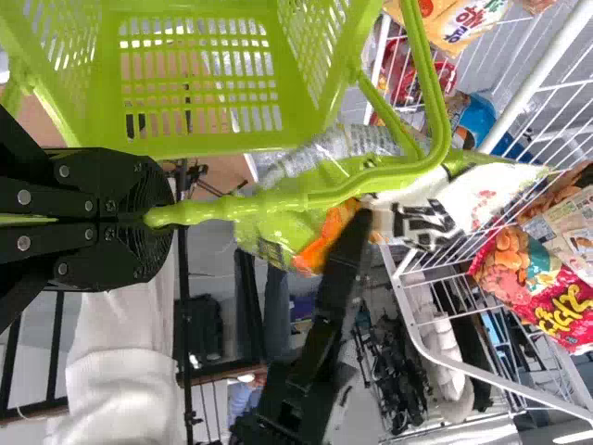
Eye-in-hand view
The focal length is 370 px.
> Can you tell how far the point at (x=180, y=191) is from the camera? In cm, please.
The depth is 129.9 cm.
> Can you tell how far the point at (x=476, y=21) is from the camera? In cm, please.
The depth is 46.7 cm.
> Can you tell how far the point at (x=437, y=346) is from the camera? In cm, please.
The depth is 260.4 cm.
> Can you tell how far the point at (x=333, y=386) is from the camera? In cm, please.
The depth is 26.5 cm.
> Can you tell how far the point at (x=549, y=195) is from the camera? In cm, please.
The depth is 47.6 cm.
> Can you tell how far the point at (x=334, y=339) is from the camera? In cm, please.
The depth is 25.3 cm.
